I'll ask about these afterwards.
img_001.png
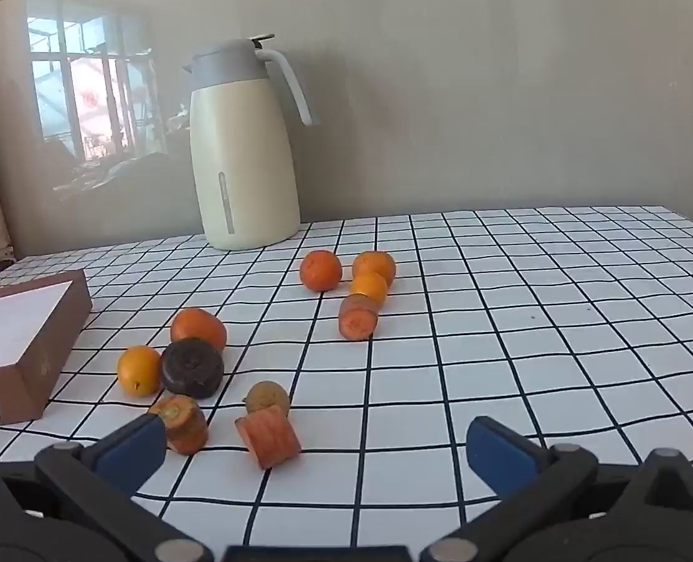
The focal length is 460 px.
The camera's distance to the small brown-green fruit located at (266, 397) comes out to 24 centimeters.
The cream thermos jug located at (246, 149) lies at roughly 54 centimeters from the camera.
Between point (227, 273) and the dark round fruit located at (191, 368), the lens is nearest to the dark round fruit located at (191, 368).
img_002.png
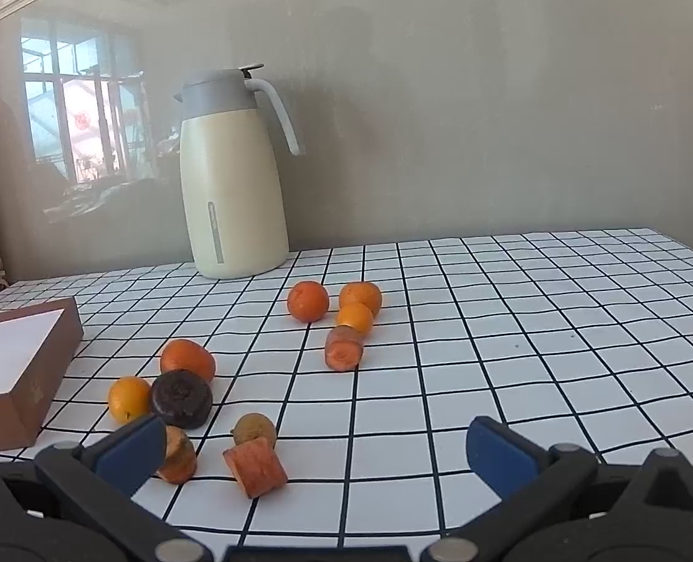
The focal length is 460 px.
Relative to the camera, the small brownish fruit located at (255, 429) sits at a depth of 24 centimeters.
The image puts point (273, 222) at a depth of 59 centimeters.
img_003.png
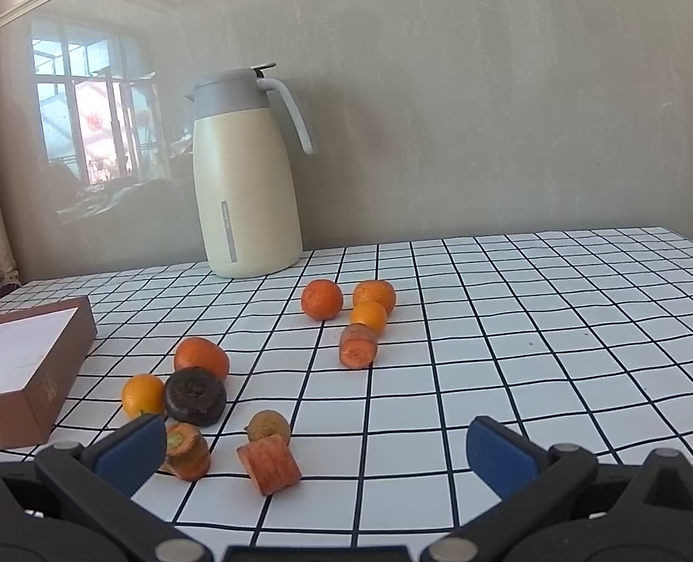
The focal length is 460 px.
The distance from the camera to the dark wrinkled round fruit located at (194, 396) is 28 centimeters.
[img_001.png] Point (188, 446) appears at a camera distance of 23 centimeters.
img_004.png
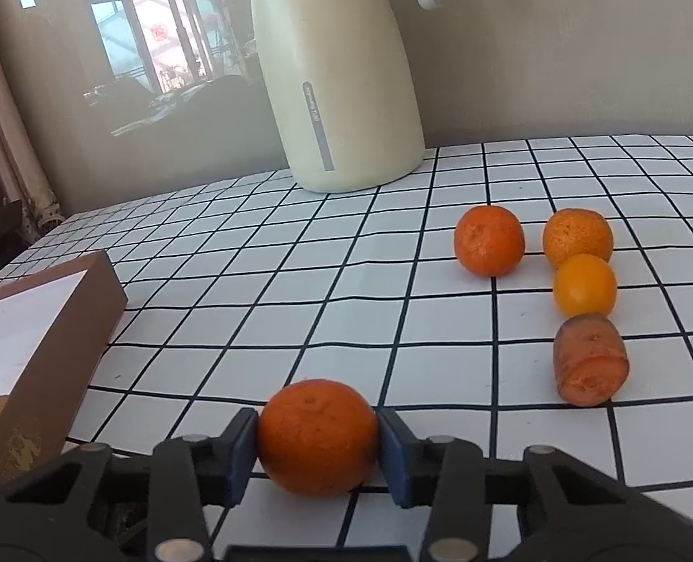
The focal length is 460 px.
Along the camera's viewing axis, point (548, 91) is 43 centimeters out.
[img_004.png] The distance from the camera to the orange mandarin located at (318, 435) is 12 centimeters.
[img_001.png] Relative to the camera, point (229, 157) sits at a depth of 54 centimeters.
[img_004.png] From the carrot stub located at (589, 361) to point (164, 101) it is 58 centimeters.
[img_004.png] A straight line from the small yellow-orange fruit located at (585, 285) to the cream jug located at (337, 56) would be 27 centimeters long.
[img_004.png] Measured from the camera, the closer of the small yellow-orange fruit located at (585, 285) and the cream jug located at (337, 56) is the small yellow-orange fruit.
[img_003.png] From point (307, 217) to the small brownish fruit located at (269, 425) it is 49 centimeters.
